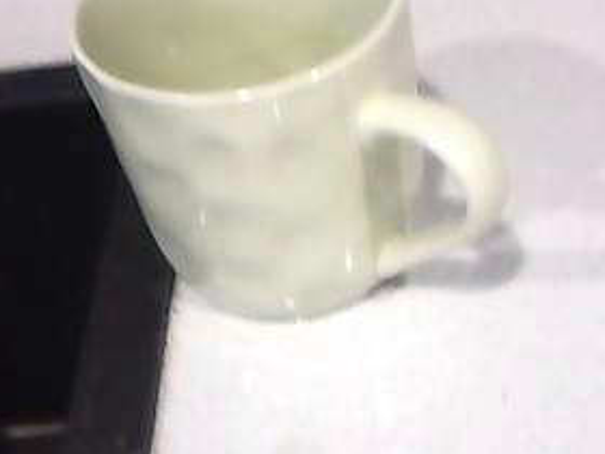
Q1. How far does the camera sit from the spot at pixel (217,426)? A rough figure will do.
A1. 27 cm, roughly.

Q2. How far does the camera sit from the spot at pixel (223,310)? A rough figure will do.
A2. 30 cm, roughly.

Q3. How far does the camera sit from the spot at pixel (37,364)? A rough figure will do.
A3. 49 cm, roughly.

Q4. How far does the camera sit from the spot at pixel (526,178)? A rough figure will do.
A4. 32 cm, roughly.

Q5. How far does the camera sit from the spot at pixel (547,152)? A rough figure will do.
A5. 33 cm, roughly.

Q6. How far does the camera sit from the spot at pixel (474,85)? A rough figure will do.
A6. 36 cm, roughly.

